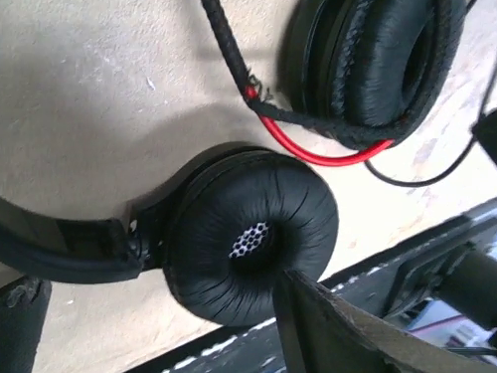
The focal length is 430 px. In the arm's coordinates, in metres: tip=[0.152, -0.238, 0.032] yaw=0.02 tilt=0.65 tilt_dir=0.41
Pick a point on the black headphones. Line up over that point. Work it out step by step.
Black headphones: at (237, 222)
Spot straight below the gripper: (170, 278)
Offset right in the image ≈ 0.023 m
Offset up in the image ≈ 0.018 m
Image right, in the arm's axes = (cos(yaw), sin(yaw)) = (cos(0.02), sin(0.02)) = (1.000, 0.020)
Image up, in the arm's axes = (-sin(yaw), cos(yaw)) = (-0.020, 1.000)
Move = offset right × image right + offset up × image up = 0.023 × (1.000, 0.020) + 0.018 × (-0.020, 1.000) = (0.023, 0.018) m
Target = tip + move = (0.152, -0.238) + (0.023, 0.018) = (0.175, -0.220) m
Distance to move = √(0.023² + 0.018²) = 0.029 m
Lined up before the move (within 0.02 m)? 0.029 ≥ 0.02, so no
